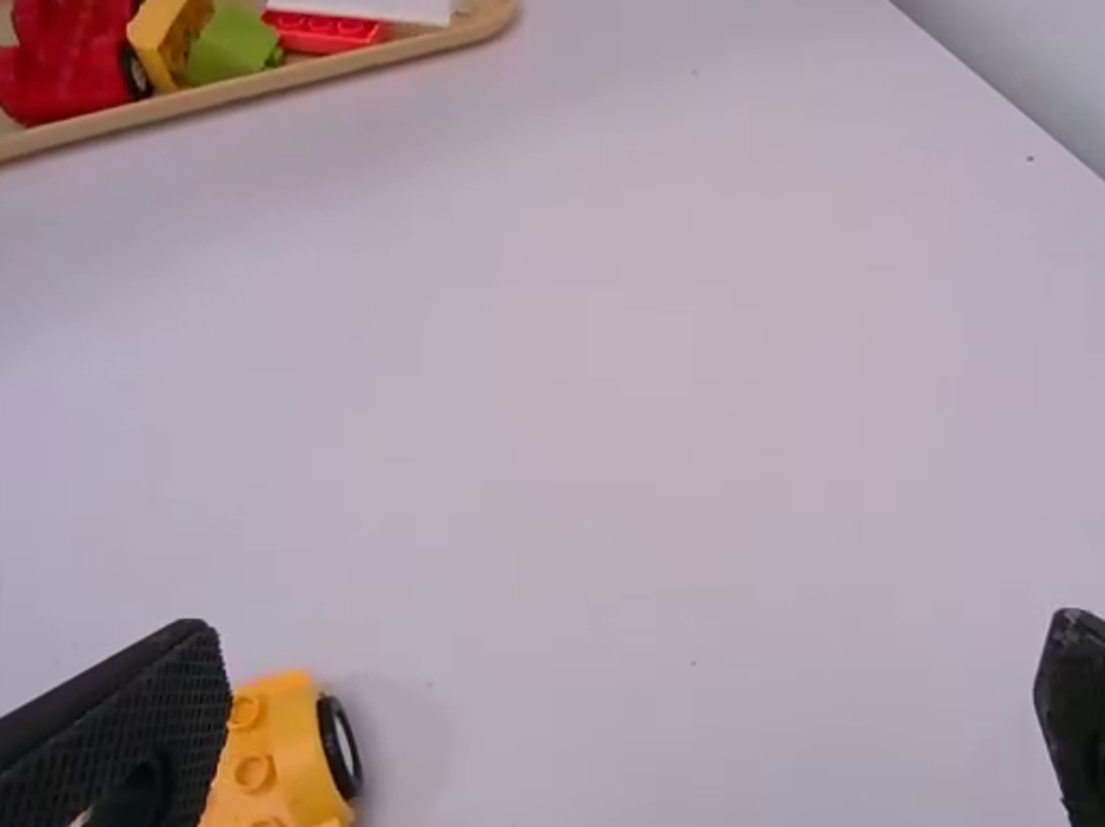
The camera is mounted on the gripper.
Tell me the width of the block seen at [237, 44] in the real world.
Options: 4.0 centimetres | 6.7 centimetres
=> 4.0 centimetres
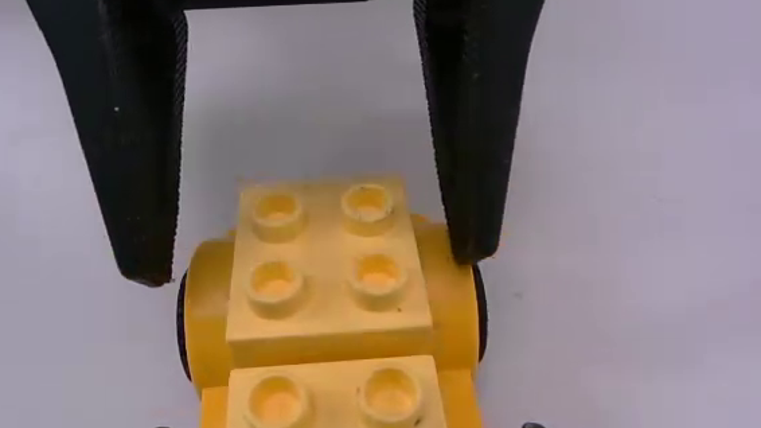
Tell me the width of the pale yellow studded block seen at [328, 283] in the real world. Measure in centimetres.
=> 3.2 centimetres
